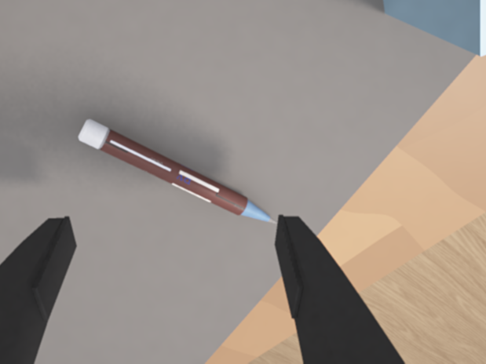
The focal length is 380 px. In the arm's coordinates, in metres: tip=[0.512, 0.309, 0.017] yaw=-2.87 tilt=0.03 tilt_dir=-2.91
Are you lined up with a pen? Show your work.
Pen: pixel (169, 170)
Where the gripper would land: (176, 186)
Offset right in the picture ≈ -0.003 m
Offset up in the picture ≈ 0.008 m
Picture right, in the arm's axes = (cos(yaw), sin(yaw)) = (cos(-2.87), sin(-2.87)) = (-0.963, -0.268)
Picture up, in the arm's axes = (-sin(yaw), cos(yaw)) = (0.268, -0.963)
Move = offset right × picture right + offset up × picture up = -0.003 × (-0.963, -0.268) + 0.008 × (0.268, -0.963) = (0.005, -0.007) m
Goal = tip + move = (0.512, 0.309) + (0.005, -0.007) = (0.517, 0.302) m
Length of the move = √(0.005² + (-0.007)²) = 0.009 m
Lined up (within 0.02 m)? 0.009 < 0.02, so yes
